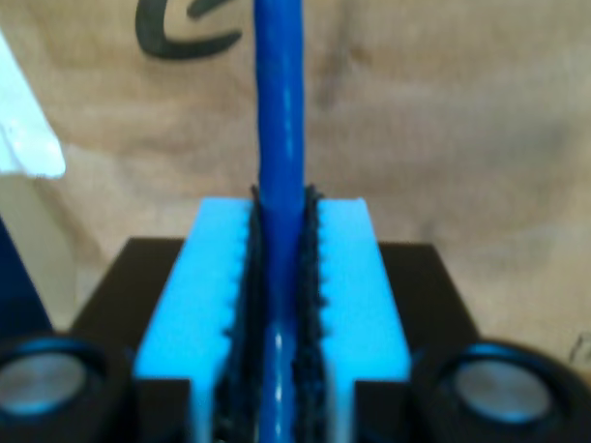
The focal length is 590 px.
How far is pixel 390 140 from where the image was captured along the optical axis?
32.1cm

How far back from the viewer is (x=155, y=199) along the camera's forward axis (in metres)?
0.350

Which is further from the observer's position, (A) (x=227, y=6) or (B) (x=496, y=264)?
(B) (x=496, y=264)

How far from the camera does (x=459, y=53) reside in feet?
0.932

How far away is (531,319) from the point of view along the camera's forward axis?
0.425 metres

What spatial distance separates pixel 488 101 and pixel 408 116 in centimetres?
4.0

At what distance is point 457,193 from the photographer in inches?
13.65

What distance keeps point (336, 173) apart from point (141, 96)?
4.50 inches

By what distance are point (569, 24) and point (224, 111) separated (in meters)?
0.169

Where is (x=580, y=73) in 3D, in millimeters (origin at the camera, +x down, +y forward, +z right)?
(-72, 291, 140)

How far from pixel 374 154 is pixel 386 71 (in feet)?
0.170

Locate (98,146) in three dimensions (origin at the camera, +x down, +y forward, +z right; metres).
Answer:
(-0.041, 0.324, -0.108)

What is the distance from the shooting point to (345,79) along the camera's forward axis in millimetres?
296

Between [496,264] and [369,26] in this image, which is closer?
[369,26]

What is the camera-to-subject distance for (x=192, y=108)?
306mm

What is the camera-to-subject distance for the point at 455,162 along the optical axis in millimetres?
330
